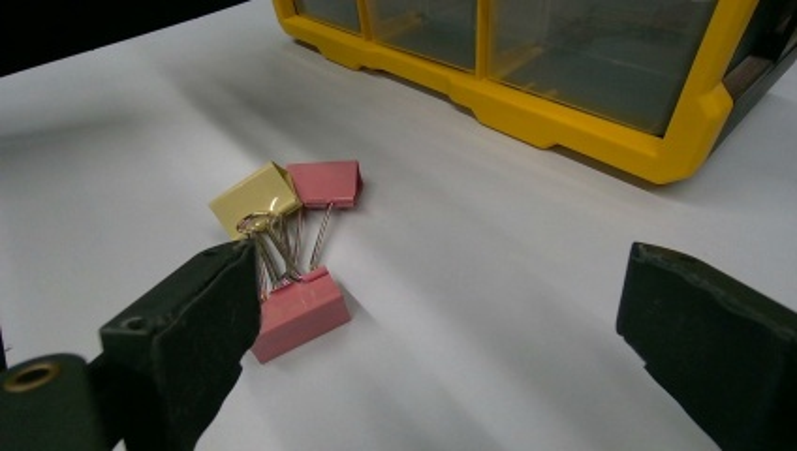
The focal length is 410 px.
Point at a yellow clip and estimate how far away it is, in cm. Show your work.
Location: (254, 200)
Edge pixels: (222, 226), (286, 183)
Apparent size = √((286 - 222)² + (226 - 183)²) = 77 px
Real size ≈ 4.1 cm
Depth = focal length × real size / apparent size = 410 × 4.1 / 77 = 21.8 cm
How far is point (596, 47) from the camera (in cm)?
20.6
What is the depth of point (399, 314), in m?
0.18
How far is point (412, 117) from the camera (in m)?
0.29
